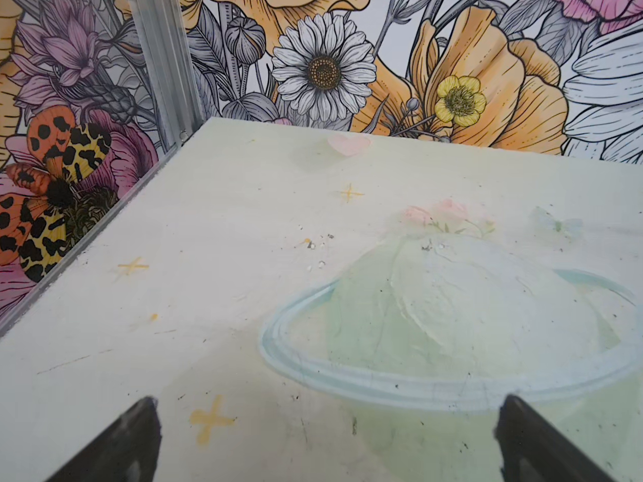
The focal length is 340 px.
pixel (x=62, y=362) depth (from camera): 22.5 centimeters
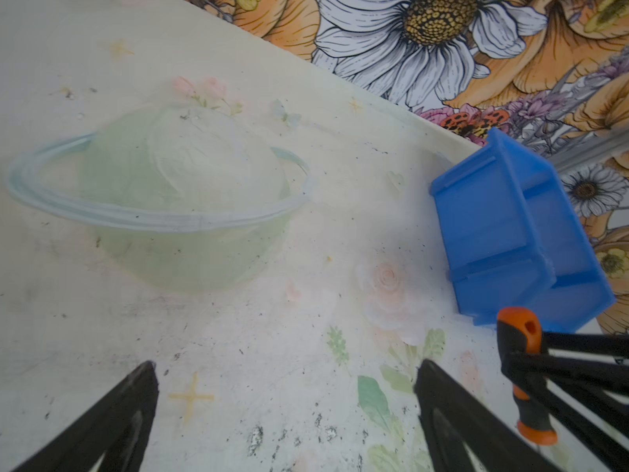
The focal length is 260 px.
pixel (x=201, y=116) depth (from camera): 28.4 centimeters
